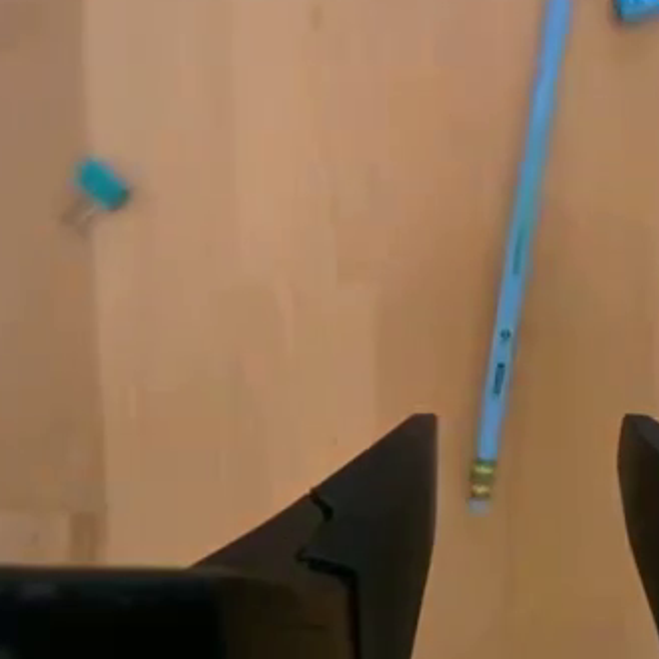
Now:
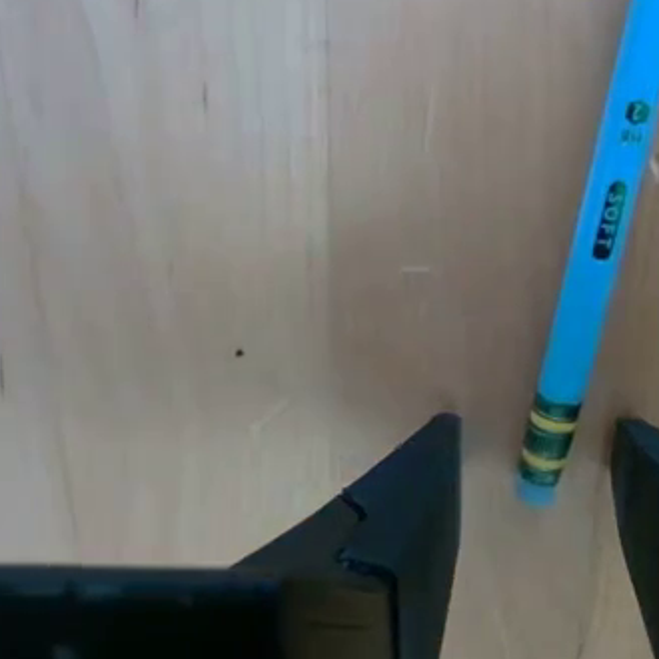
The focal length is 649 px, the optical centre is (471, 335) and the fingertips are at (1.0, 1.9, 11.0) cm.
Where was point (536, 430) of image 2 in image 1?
[475, 472]
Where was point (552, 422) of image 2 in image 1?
[482, 468]
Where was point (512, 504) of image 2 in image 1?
[463, 515]
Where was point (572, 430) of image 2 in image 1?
[492, 473]
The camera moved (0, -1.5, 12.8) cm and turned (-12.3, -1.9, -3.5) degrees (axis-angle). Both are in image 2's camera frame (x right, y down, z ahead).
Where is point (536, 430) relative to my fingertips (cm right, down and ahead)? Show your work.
Same point in image 1: (475, 472)
Lens distortion: small
Corrected for the turn = (475, 472) rotated by (12.3, 1.9, 3.5) degrees = (492, 331)
Parallax in y = 331 - 430 = -99 px
Pixels from centre = 331 - 335 = -4 px
Depth = (focal length × move down - pixels from centre × move ahead) / parallax = (649 × (-1.5) - (-4) × 12.8) / (-99) = (-973.5 - (-51.2)) / (-99) = -922.3 / (-99) = 9.3 cm
Right of the camera = (x - centre x) × depth / focal length = (536 - 471) × 9.3 / 649 = 0.9 cm
Down from the camera = (y - centre y) × depth / focal length = (430 - 335) × 9.3 / 649 = 1.4 cm
Offset = (right, down, depth) - fingertips = (0.9, 1.4, 9.3) - (1.0, 1.9, 11.0) = (-0.1, -0.5, -1.7) cm
Between the fingers? maybe
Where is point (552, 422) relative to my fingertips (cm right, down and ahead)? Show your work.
Same point in image 1: (482, 468)
Lens distortion: small
Corrected for the turn = (482, 468) rotated by (12.3, 1.9, 3.5) degrees = (499, 328)
Parallax in y = 328 - 422 = -94 px
Pixels from centre = 328 - 335 = -7 px
Depth = (focal length × move down - pixels from centre × move ahead) / parallax = (649 × (-1.5) - (-7) × 12.8) / (-94) = (-973.5 - (-89.6)) / (-94) = -883.9 / (-94) = 9.4 cm
Right of the camera = (x - centre x) × depth / focal length = (552 - 471) × 9.4 / 649 = 1.2 cm
Down from the camera = (y - centre y) × depth / focal length = (422 - 335) × 9.4 / 649 = 1.3 cm
Offset = (right, down, depth) - fingertips = (1.2, 1.3, 9.4) - (1.0, 1.9, 11.0) = (0.2, -0.6, -1.6) cm
Between the fingers? maybe
